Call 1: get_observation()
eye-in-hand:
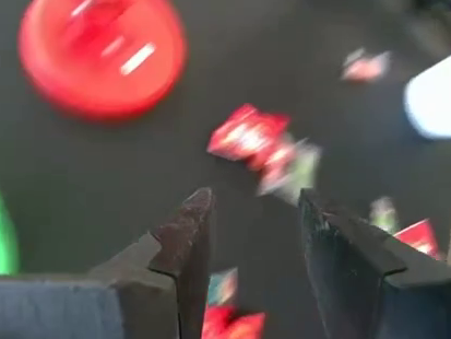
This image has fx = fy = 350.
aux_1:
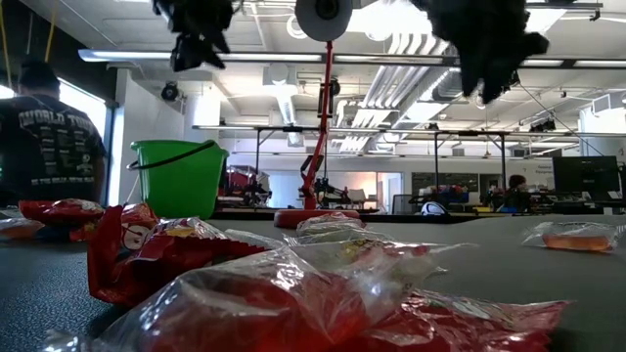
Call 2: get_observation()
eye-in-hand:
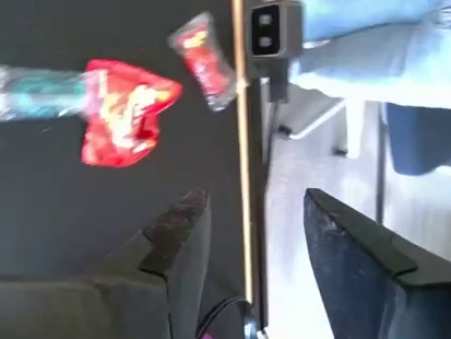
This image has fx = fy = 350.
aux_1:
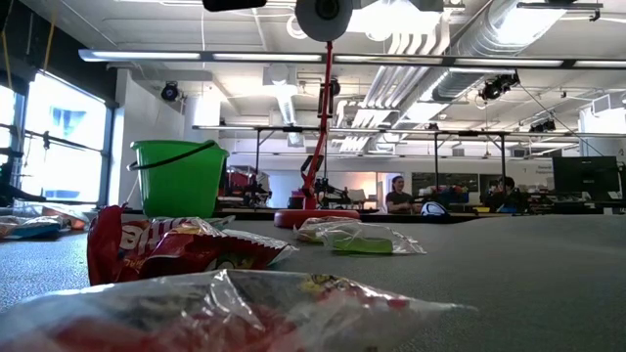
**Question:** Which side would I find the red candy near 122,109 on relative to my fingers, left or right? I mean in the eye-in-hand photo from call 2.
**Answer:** The red candy near 122,109? left.

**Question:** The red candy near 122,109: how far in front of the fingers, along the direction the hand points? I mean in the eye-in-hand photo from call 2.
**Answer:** About 15.3 centimeters along the axis.

